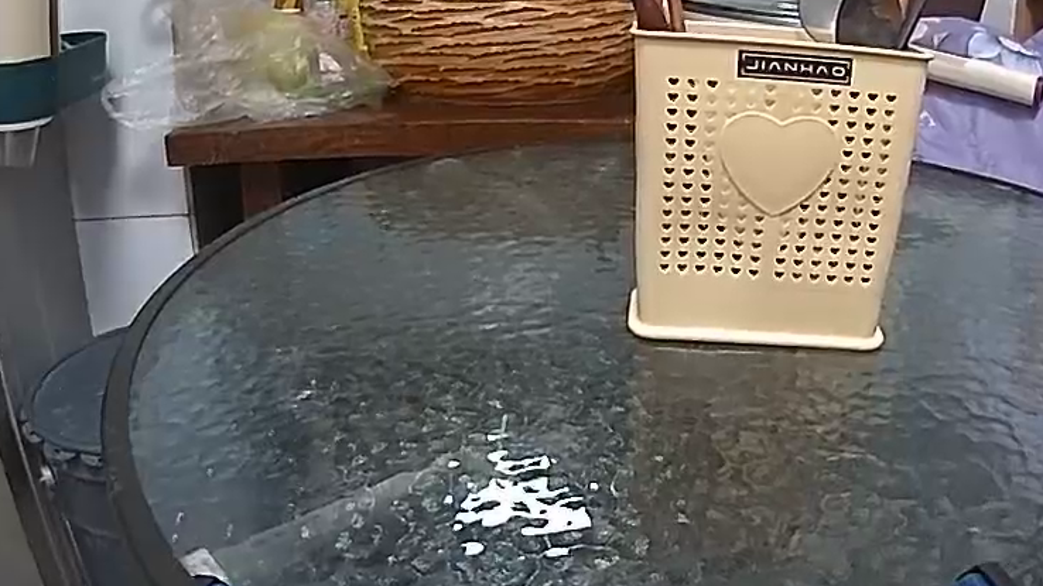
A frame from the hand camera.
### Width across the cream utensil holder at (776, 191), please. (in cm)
13.0

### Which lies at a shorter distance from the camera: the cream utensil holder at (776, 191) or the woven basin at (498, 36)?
cream utensil holder

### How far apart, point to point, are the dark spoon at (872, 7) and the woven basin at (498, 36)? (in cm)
58.1

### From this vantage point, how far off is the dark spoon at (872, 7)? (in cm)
40.1

